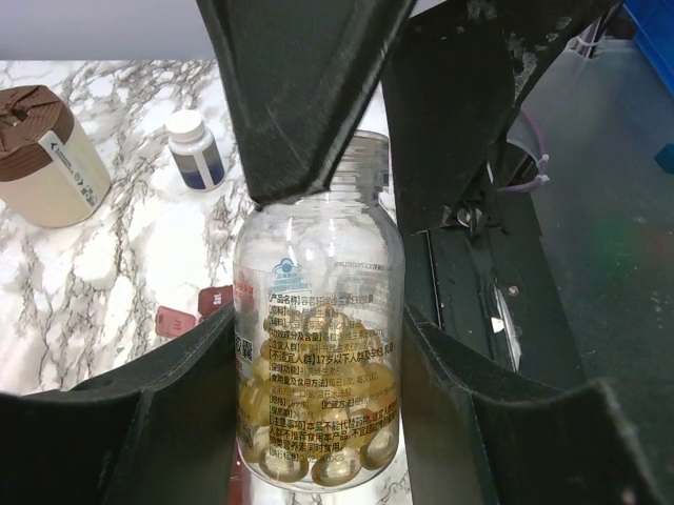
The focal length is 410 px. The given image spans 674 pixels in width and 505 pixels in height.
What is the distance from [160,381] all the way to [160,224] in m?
0.437

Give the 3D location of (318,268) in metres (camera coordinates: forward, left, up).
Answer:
(0.102, 0.005, -0.003)

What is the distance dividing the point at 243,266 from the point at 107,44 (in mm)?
773

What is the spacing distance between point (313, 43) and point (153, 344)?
0.391m

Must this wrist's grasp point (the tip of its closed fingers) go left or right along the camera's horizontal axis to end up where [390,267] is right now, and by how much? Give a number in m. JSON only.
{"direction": "right", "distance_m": 0.020}

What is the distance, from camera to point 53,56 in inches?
27.79

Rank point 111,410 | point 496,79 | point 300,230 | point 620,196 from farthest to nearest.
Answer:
point 620,196
point 496,79
point 300,230
point 111,410

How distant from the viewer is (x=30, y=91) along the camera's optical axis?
43.5cm

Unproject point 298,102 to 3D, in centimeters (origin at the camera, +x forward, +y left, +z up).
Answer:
(6.6, 0.7, 2.5)

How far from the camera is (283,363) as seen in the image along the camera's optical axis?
0.103m

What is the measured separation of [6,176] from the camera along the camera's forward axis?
39.6 centimetres

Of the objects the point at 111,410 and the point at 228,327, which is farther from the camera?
the point at 228,327

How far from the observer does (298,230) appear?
102 mm

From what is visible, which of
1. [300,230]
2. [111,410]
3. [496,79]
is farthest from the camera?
[496,79]

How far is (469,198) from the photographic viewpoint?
48.2 centimetres

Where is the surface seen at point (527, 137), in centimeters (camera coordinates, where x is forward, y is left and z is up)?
(55.4, -25.3, 16.3)

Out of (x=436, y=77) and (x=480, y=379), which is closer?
(x=480, y=379)

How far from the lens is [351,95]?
6.5cm

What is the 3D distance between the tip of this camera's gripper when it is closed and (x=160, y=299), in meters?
0.325

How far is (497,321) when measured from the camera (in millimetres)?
405

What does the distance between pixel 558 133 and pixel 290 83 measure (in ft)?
1.953

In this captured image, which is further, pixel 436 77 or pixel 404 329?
pixel 436 77

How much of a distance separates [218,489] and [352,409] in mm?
41

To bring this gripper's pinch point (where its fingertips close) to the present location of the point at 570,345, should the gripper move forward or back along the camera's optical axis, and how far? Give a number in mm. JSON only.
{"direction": "forward", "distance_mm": 239}

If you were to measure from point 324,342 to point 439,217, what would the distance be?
0.202ft

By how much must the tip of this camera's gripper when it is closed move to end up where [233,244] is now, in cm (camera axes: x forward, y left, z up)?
(30.9, 11.2, 3.3)

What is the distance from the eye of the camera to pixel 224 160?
53.3 centimetres
